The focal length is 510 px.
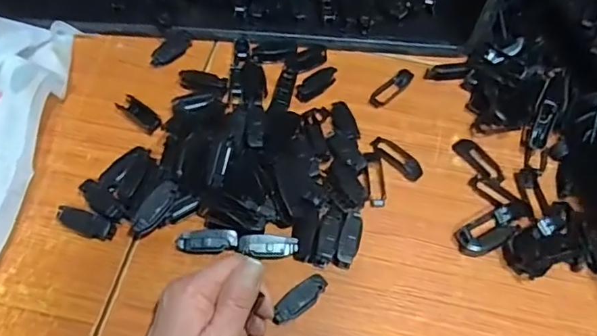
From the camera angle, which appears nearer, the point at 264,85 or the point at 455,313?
the point at 455,313

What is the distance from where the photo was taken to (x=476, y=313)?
1.371 feet

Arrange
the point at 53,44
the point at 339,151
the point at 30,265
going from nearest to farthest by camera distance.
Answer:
the point at 30,265
the point at 339,151
the point at 53,44

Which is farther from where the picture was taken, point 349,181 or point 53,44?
point 53,44

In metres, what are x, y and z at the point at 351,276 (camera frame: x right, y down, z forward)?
(0.044, 0.091, 0.428)

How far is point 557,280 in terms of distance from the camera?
43.4 cm

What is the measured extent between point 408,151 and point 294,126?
11.4 centimetres

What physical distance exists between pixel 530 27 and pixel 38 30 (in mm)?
521

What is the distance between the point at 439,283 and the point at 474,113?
19.2cm

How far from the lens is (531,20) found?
56.1 cm

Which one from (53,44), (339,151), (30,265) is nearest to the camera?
(30,265)

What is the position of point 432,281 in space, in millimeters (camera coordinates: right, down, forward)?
(113, 96, 431)

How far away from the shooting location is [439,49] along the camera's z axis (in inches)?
21.88

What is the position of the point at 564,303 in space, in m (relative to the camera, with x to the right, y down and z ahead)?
(0.220, 0.113, 0.425)

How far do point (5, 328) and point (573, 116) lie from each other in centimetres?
53.9

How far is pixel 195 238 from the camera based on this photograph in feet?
1.387

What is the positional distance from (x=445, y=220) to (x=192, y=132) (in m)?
0.244

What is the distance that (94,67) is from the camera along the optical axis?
0.520 m

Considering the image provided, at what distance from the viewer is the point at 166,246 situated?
0.432 meters

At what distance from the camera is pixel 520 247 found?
0.421 m

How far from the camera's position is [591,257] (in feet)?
1.443

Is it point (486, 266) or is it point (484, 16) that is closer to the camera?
point (486, 266)

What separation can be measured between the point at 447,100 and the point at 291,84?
0.535ft
